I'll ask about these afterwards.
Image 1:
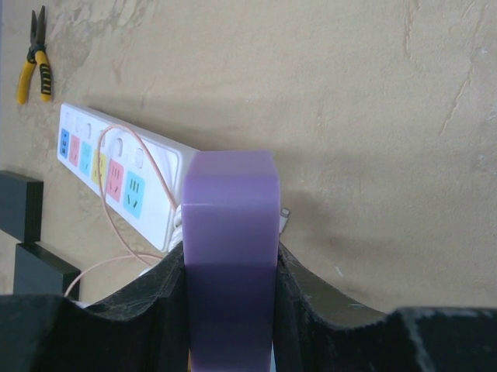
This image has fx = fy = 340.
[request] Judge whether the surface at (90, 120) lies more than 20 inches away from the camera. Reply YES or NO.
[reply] NO.
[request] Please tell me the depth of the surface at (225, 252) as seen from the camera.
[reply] Around 4.3 inches.
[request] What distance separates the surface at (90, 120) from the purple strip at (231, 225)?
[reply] Around 13.5 inches.
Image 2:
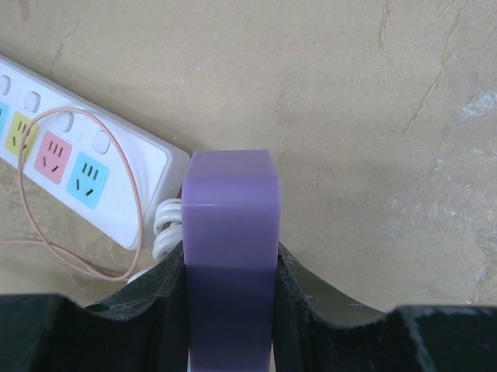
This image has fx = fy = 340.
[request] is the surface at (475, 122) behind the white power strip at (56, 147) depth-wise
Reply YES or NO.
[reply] NO.
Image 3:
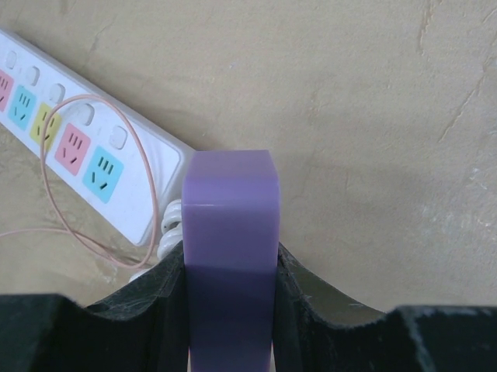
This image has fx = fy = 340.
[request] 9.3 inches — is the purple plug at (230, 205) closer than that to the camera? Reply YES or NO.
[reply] YES.
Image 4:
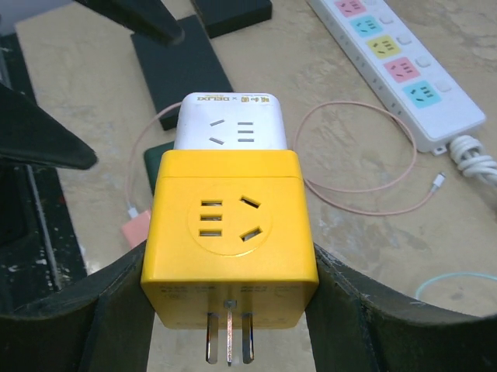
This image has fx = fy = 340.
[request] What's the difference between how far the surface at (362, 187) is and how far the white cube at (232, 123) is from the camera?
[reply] Around 8.8 inches.
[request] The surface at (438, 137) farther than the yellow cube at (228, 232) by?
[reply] Around 10.5 inches.
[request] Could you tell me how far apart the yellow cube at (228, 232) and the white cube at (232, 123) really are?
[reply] Around 2.8 inches.
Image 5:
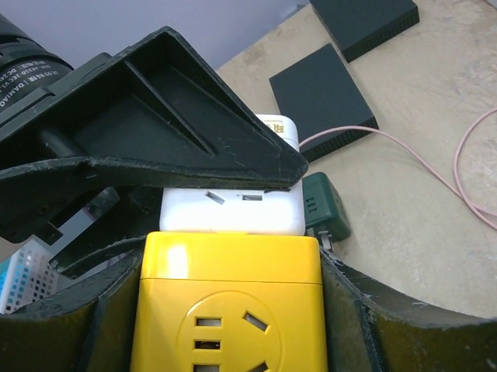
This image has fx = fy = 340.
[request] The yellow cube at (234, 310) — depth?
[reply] Around 3.8 inches.
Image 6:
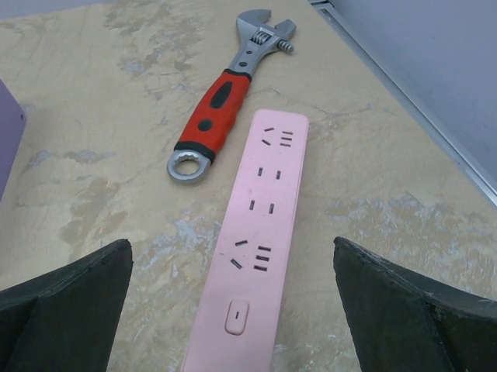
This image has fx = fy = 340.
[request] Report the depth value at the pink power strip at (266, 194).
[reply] Around 8.9 inches.
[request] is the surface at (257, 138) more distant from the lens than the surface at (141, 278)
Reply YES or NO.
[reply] YES.
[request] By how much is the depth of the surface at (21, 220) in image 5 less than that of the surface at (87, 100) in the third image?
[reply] 5.2 inches.
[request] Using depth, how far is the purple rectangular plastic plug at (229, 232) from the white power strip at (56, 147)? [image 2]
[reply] Around 8.5 inches.
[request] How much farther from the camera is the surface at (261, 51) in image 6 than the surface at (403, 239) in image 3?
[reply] 4.9 inches.
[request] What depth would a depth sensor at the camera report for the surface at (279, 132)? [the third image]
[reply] Around 10.0 inches.
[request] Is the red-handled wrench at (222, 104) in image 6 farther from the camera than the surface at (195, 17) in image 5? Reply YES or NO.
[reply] NO.
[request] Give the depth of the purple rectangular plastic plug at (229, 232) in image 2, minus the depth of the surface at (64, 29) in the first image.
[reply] -15.2 inches.
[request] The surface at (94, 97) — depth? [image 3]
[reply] Around 10.2 inches.
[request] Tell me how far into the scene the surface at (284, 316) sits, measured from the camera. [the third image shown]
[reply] Around 3.9 inches.
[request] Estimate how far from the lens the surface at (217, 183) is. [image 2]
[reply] Around 4.1 inches.
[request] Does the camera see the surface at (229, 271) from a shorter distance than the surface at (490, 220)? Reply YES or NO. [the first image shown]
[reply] YES.
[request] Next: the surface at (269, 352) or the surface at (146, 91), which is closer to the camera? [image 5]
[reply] The surface at (269, 352).
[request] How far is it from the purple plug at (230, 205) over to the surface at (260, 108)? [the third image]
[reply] Around 6.6 inches.
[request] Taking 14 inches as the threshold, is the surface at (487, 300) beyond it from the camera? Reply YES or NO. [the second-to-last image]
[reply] NO.
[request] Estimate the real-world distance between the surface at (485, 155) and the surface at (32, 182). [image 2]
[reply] Around 14.8 inches.
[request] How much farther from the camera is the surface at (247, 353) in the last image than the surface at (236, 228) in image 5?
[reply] 2.0 inches.
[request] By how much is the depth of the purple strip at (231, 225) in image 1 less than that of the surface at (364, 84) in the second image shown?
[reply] 4.8 inches.
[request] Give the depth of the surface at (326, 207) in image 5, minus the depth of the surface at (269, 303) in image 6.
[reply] 5.5 inches.
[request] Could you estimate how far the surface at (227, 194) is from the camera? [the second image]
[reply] Around 4.1 inches.
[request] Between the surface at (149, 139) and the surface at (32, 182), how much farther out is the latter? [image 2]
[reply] Around 3.5 inches.
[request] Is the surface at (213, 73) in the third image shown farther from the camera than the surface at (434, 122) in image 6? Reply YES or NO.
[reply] NO.
